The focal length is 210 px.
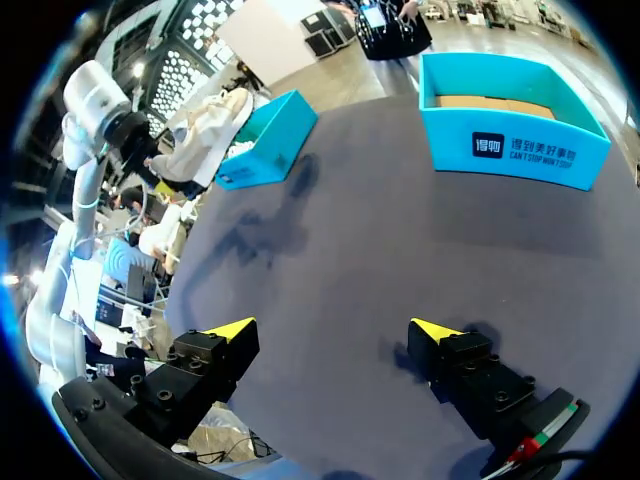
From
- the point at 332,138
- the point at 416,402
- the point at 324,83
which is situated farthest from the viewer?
the point at 324,83

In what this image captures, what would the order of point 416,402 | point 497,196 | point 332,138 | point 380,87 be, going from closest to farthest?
point 416,402
point 497,196
point 332,138
point 380,87

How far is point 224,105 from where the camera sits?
30.0 centimetres

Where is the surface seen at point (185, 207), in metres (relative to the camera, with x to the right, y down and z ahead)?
(-1.891, -0.488, 2.159)

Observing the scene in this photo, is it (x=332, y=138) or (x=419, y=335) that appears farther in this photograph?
(x=332, y=138)

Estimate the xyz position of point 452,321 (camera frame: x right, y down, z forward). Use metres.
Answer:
(0.168, 0.107, 0.251)

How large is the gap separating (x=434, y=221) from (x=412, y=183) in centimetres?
9.4

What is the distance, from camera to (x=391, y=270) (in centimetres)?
32.9

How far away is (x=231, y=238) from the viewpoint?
606 millimetres

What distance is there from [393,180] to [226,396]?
417 mm

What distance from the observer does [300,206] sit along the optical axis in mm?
495

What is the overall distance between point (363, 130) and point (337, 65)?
4.287 meters

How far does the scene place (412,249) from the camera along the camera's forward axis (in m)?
0.324

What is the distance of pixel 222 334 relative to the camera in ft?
0.269

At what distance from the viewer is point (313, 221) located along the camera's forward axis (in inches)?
17.90

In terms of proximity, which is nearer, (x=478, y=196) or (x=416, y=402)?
(x=416, y=402)

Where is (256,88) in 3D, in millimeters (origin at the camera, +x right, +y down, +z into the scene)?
(-2214, -4483, 4449)

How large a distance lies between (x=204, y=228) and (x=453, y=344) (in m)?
0.915

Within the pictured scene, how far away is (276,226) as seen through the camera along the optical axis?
1.679 feet

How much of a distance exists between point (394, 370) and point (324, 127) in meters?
0.671

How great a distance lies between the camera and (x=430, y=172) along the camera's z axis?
359 millimetres

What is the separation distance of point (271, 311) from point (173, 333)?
0.610m

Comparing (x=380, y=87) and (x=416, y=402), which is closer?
(x=416, y=402)
